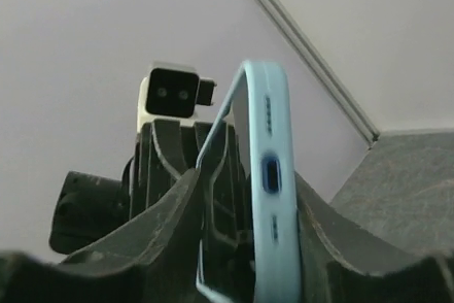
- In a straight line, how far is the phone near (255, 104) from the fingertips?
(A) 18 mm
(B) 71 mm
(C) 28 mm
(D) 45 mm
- D
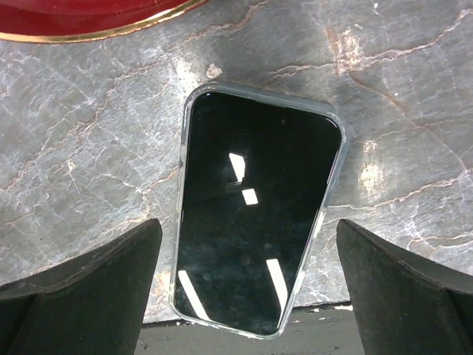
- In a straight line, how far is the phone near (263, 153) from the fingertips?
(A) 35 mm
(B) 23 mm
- A
